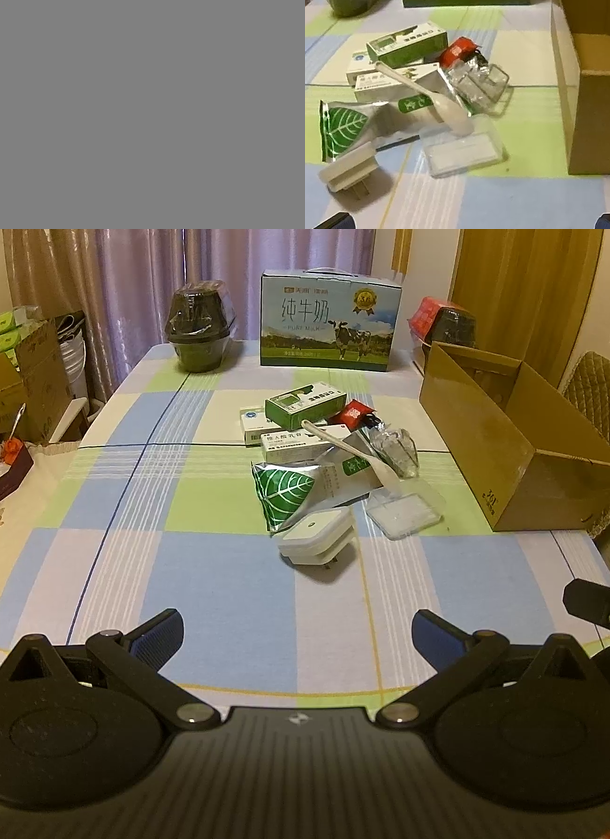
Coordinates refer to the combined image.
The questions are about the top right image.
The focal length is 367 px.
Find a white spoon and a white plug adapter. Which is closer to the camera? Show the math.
White spoon: at (438, 102), depth ≈ 44.4 cm
White plug adapter: at (352, 171), depth ≈ 35.6 cm
Comparison: 35.6 < 44.4
Answer: white plug adapter
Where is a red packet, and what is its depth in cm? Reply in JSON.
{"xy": [457, 49], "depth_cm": 56.1}
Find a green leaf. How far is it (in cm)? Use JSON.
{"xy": [352, 129], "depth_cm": 42.6}
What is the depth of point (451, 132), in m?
0.457
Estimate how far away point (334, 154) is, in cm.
42.6
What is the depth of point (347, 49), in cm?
64.5
